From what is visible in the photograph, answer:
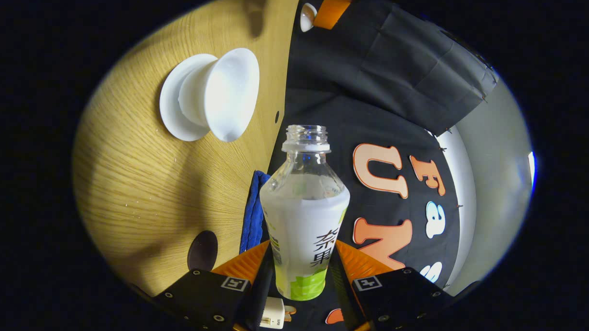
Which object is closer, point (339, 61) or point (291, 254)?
point (291, 254)

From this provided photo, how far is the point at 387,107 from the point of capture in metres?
0.735

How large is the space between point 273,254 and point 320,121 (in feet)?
2.050

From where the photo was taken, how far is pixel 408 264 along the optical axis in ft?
1.102

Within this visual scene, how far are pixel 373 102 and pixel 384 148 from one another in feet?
1.131

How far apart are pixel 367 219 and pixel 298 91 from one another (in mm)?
744

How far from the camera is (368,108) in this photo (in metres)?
0.756

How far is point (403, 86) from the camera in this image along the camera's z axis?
61.9 cm

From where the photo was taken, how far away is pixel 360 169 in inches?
21.09

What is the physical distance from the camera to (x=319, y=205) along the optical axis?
7.7cm

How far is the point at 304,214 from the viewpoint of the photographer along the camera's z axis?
0.076m

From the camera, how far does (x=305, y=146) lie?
0.286 feet

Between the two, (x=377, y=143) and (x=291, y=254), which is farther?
(x=377, y=143)

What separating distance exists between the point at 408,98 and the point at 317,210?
1.032 meters

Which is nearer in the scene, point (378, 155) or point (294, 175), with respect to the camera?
point (294, 175)

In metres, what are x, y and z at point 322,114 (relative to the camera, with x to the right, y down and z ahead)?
(0.128, -0.265, 0.664)

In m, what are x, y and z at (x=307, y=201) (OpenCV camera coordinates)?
(0.007, 0.021, 0.078)

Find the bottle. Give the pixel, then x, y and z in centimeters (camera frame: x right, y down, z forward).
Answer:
(305, 221), at (0.6, 3.4, 7.8)
